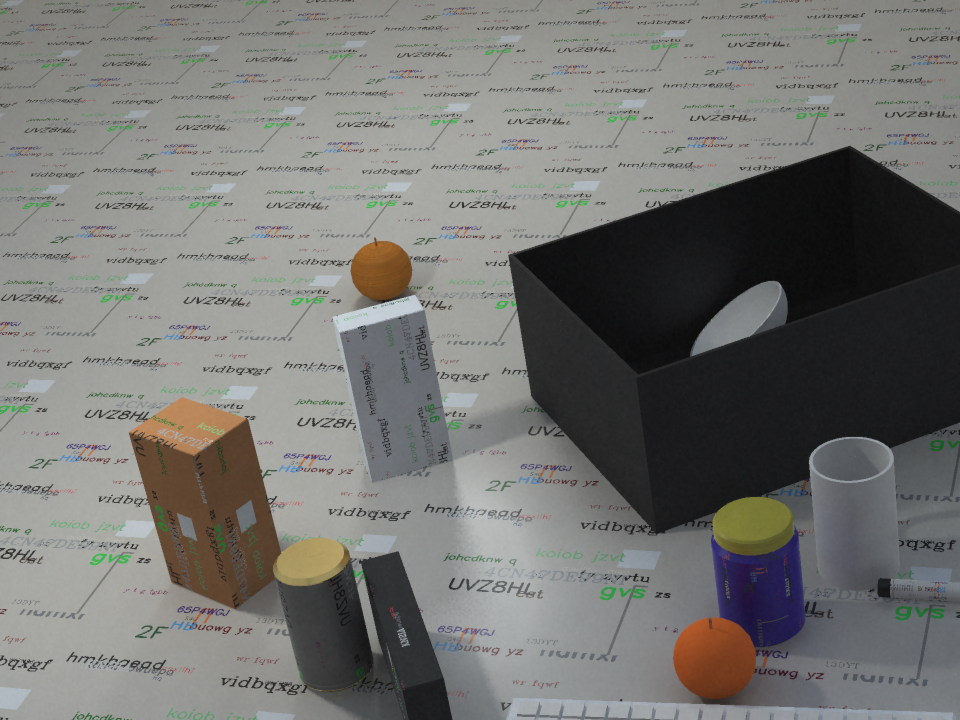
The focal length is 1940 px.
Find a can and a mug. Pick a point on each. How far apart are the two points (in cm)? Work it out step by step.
Can: pixel (323, 614), depth ≈ 163.0 cm
Mug: pixel (855, 512), depth ≈ 164.4 cm
Gap across the image ≈ 45.8 cm
Depth gap = 164.4 − 163.0 = 1.4 cm
Total distance = √(gap across the image² + depth gap²) = √(45.8² + 1.4²) = 45.8 cm
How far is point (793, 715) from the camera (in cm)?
153.3
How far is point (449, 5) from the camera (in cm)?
317.8
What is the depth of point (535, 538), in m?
1.828
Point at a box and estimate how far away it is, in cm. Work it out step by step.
Position in the image: (393, 387)
Edges: (350, 398), (437, 379)
Apparent span = √((437 − 350)² + (398 − 379)²) = 89 px
Real span ≈ 8.8 cm
Distance = focal length × real span / apparent span = 1940 × 8.8 / 89 = 191.8 cm
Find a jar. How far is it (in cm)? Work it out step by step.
Position in the image: (759, 569)
Edges: (751, 497), (764, 646)
Apparent span = √((764 − 751)² + (646 − 497)²) = 150 px
Real span ≈ 12.6 cm
Distance = focal length × real span / apparent span = 1940 × 12.6 / 150 = 163.0 cm
